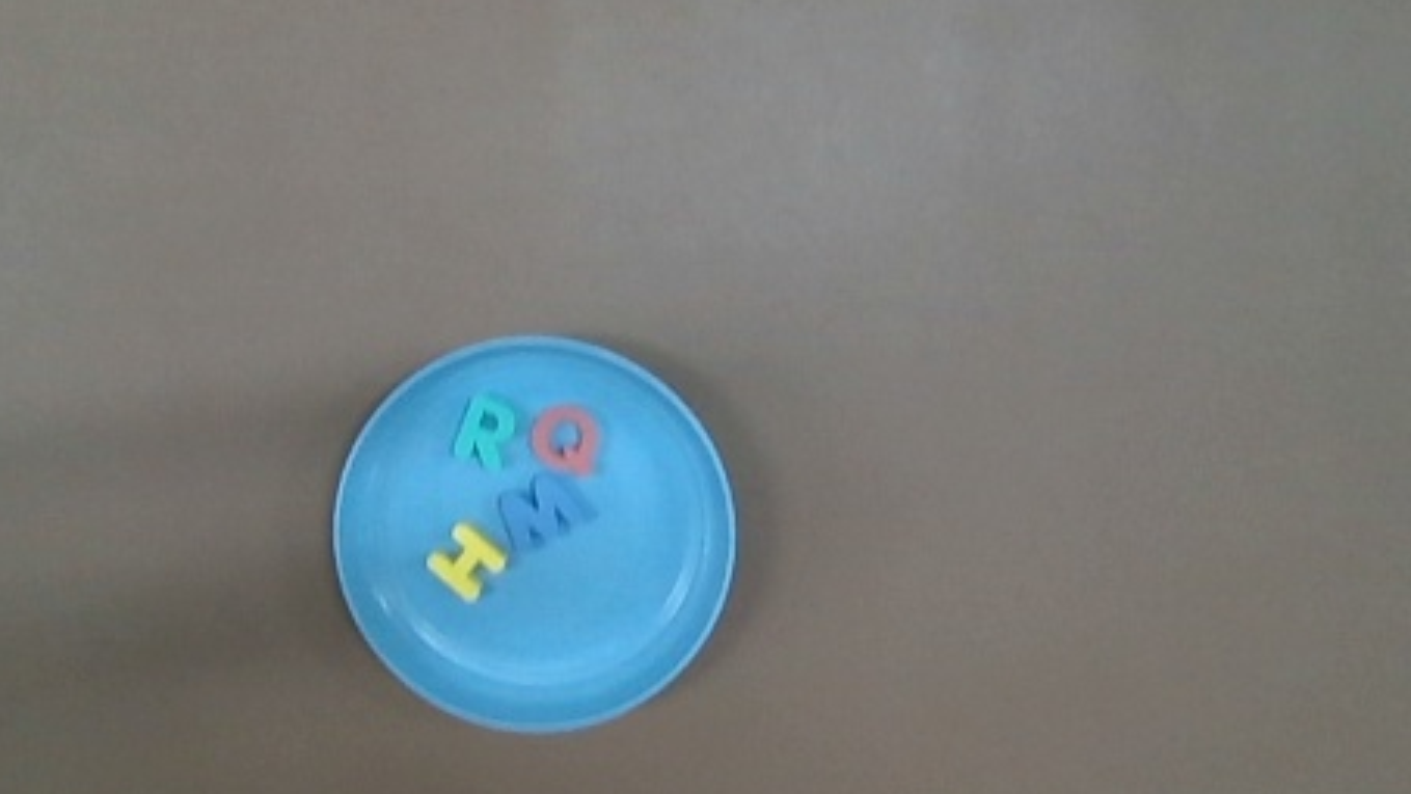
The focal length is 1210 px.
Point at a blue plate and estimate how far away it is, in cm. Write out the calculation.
Position in the image: (534, 499)
Endpoints: (334, 534), (733, 534)
Apparent size = 733 - 334 = 399 px
Physical size ~ 19.7 cm
Distance from the camera = focal length * physical size / apparent size = 1210 * 19.7 / 399 = 59.7 cm
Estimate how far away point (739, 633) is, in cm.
62.0
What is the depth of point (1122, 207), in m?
0.59
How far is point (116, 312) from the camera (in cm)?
60.6
